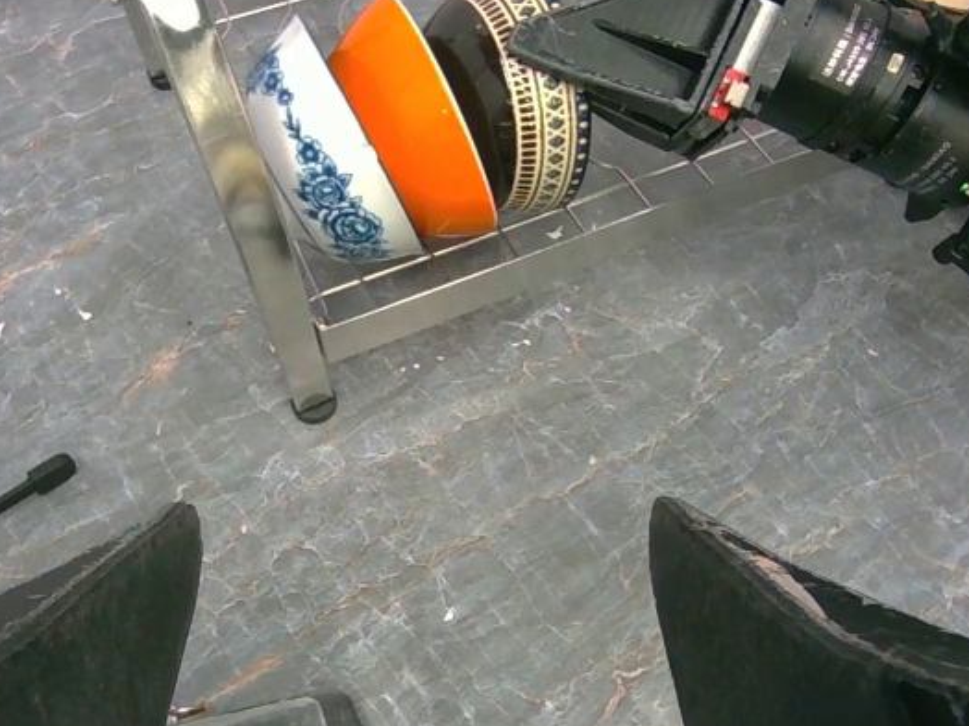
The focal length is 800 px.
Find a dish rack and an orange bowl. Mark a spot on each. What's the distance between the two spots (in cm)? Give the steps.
Dish rack: pixel (341, 307), depth ~ 43.1 cm
Orange bowl: pixel (389, 76), depth ~ 32.5 cm
Gap across the image ~ 8.6 cm
Depth gap = 43.1 - 32.5 = 10.6 cm
Straight-line distance = sqrt(gap across the image**2 + depth gap**2) = sqrt(8.6**2 + 10.6**2) = 13.6 cm
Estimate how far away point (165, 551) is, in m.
0.13
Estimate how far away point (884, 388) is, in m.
0.42
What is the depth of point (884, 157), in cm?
32.6
